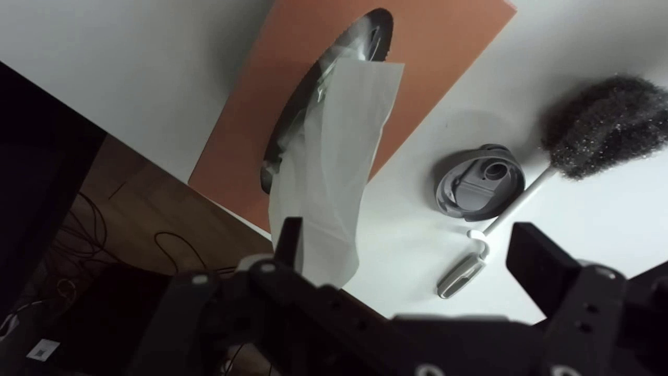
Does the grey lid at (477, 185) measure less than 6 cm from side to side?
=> No
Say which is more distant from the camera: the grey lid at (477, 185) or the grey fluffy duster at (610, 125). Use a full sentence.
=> Out of the grey lid at (477, 185) and the grey fluffy duster at (610, 125), the one further from the camera is the grey lid.
